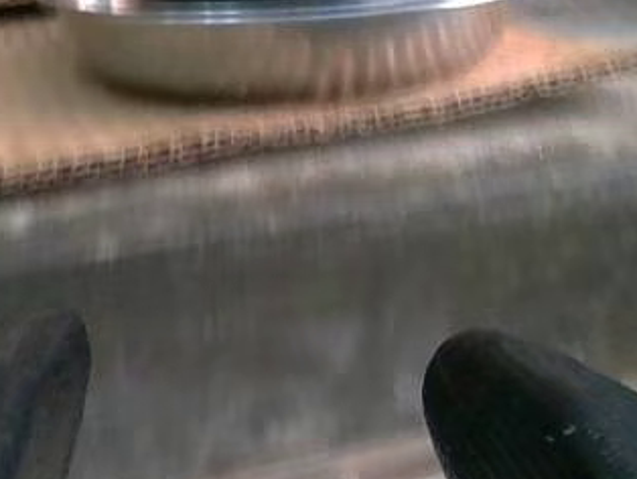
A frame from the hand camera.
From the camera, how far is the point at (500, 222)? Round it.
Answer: ~21cm.
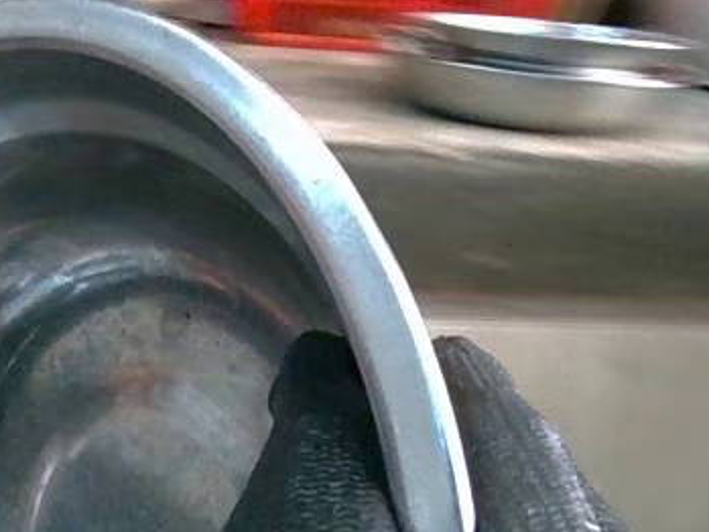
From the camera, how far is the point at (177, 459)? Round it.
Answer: ~13cm.
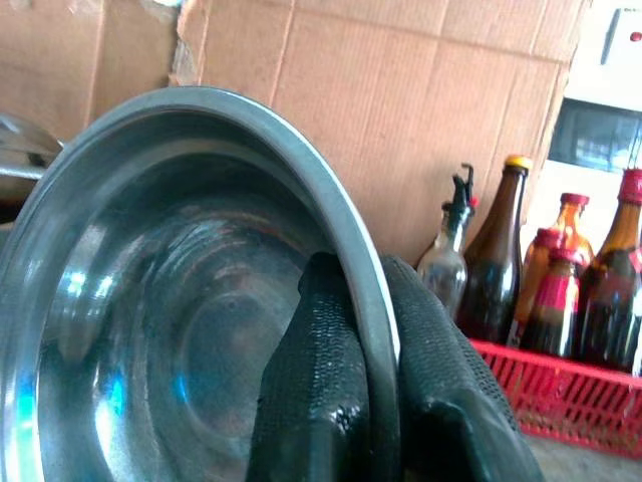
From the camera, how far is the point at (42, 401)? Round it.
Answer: ~14cm.
